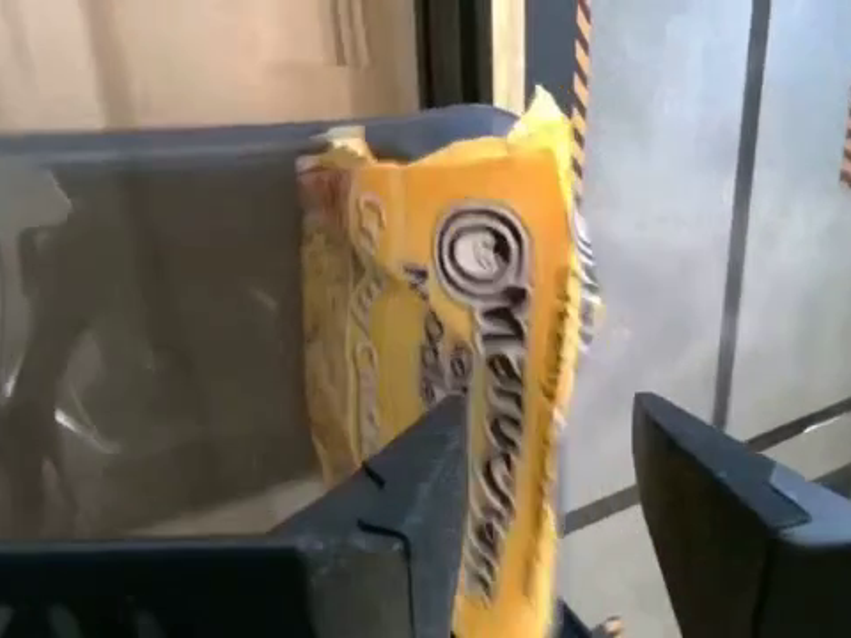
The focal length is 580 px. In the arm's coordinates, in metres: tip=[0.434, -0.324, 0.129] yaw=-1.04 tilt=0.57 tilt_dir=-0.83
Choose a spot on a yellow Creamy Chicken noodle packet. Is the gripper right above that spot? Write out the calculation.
Yellow Creamy Chicken noodle packet: pixel (451, 302)
Spot straight below the gripper: (520, 393)
Gap right in the picture ≈ -0.007 m
Gap up in the picture ≈ 0.017 m
Picture right, in the arm's axes = (cos(yaw), sin(yaw)) = (cos(-1.04), sin(-1.04)) = (0.506, -0.862)
Picture up, in the arm's axes = (-sin(yaw), cos(yaw)) = (0.862, 0.506)
Move = gap right · picture right + gap up · picture up = -0.007 · (0.506, -0.862) + 0.017 · (0.862, 0.506) = (0.011, 0.015) m
New position = tip + move = (0.434, -0.324) + (0.011, 0.015) = (0.445, -0.309) m
Length of the move = √(0.011² + 0.015²) = 0.019 m
Lined up (within 0.02 m)? 0.019 < 0.02, so yes
